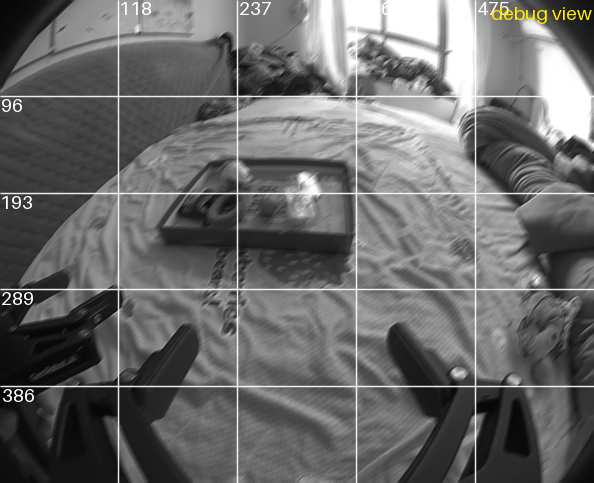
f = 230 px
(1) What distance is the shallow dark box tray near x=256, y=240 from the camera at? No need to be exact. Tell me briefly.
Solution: Looks like 31 cm.
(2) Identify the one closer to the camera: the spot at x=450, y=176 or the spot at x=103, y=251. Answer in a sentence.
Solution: The spot at x=103, y=251 sits closer.
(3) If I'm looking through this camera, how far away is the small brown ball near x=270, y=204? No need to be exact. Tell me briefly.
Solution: Close to 35 cm.
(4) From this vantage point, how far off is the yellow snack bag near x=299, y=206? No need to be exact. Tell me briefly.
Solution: Approximately 30 cm.
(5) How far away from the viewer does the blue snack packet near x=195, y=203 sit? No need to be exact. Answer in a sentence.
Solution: I'd estimate 36 cm.
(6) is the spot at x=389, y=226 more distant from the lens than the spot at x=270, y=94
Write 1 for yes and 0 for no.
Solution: 0
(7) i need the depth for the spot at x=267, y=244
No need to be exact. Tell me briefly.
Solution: Roughly 31 cm.
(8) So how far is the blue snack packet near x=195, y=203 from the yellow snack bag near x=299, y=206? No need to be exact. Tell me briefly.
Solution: Just about 19 cm.
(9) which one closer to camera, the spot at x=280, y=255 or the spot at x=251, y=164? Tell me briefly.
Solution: The spot at x=280, y=255, by the look of it.
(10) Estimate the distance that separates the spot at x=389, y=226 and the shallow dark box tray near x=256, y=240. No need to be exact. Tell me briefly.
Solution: About 21 cm, straight-line.
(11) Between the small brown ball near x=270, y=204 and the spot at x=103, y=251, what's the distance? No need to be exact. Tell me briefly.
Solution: approx 32 cm
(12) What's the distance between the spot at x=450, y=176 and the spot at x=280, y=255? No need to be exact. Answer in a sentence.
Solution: I'd say 53 cm.
